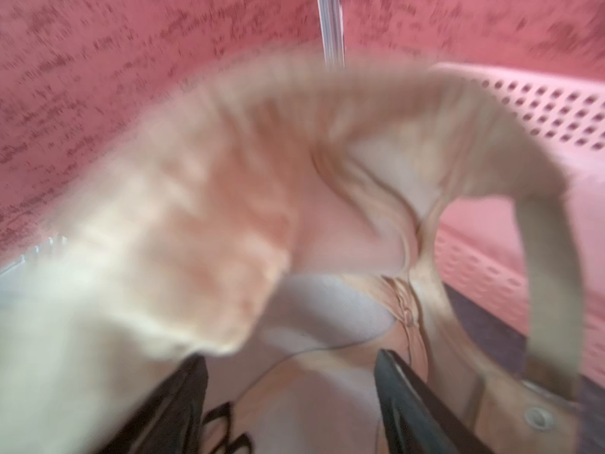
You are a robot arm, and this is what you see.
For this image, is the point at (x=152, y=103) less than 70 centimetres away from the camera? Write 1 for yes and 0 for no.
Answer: 1
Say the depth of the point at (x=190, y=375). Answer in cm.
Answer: 8 centimetres.
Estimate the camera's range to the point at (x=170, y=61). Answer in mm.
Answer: 447 millimetres.
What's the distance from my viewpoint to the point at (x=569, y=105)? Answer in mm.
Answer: Close to 311 millimetres.
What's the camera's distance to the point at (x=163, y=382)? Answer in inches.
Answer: It's about 3 inches away.
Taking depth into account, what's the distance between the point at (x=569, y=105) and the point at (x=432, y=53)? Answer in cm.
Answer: Best guess: 22 centimetres.
